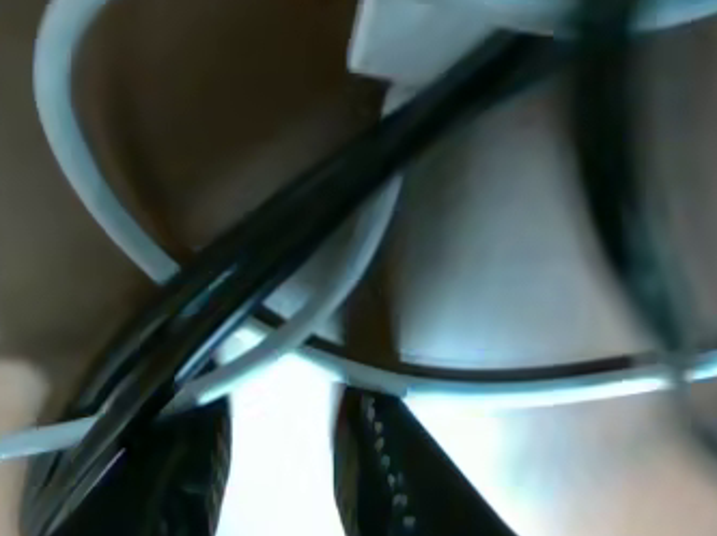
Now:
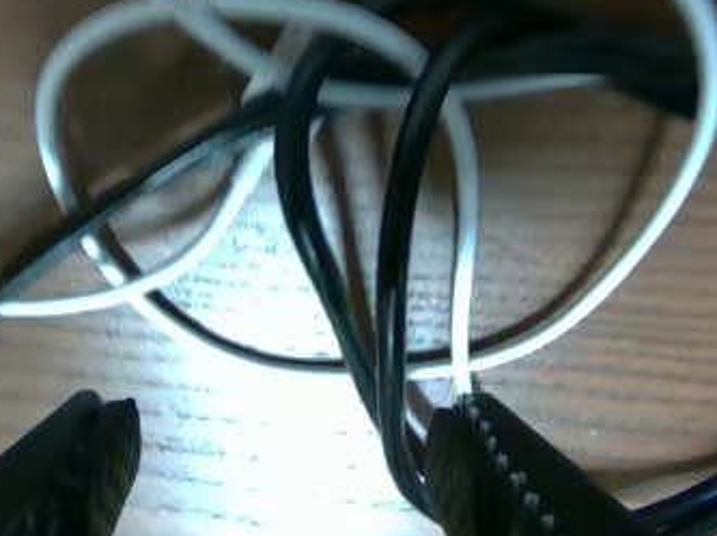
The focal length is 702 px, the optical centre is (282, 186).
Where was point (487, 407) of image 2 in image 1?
on the gripper
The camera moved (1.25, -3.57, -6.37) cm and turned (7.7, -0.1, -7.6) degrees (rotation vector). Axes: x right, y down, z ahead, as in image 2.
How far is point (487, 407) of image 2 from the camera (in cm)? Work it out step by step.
Same point in image 1: it moves with the camera, so can't triangulate
Depth ~ 8.9 cm
